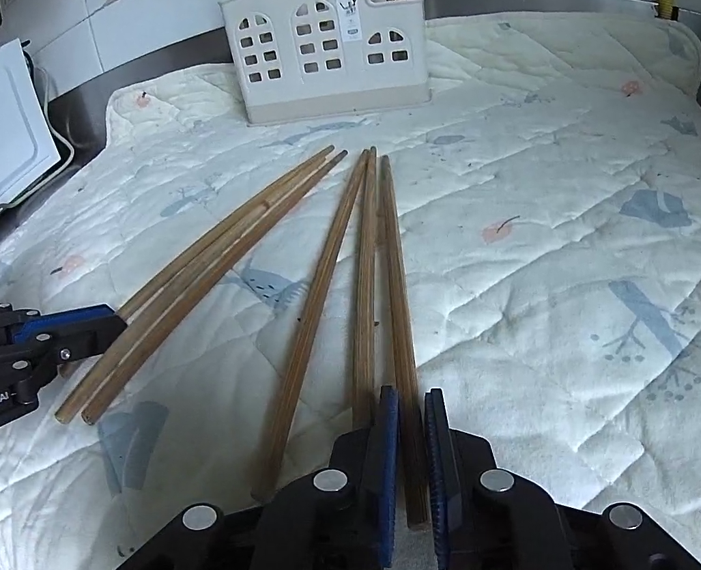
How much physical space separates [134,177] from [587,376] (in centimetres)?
42.1

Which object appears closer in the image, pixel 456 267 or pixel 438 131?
pixel 456 267

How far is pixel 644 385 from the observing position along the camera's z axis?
0.374ft

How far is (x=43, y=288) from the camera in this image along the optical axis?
0.254m

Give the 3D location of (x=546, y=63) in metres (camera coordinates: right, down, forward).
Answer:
(0.196, -0.234, 0.360)

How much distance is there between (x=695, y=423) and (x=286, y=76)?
408mm

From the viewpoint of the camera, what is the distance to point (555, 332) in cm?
14.0

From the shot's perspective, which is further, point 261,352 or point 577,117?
point 577,117

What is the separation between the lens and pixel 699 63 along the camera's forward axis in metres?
0.290

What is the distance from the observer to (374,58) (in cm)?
34.5

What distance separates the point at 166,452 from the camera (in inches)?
5.30

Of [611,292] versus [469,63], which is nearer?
[611,292]

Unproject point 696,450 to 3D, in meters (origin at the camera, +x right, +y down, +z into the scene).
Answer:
(0.105, 0.052, 0.090)

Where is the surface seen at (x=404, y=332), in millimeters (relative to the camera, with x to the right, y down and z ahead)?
(20, 17, 153)

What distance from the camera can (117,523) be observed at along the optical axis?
0.373 ft

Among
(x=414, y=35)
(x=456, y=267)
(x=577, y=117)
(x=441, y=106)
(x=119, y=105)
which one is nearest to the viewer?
(x=456, y=267)

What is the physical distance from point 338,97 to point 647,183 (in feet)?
0.922

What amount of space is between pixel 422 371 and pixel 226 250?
138 mm

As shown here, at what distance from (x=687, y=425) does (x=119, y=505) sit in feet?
0.643

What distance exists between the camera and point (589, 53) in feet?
1.109

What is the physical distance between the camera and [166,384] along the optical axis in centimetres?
16.2

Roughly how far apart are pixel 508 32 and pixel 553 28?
4.8 cm

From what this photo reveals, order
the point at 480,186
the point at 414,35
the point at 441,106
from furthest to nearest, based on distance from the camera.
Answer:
the point at 441,106 → the point at 414,35 → the point at 480,186
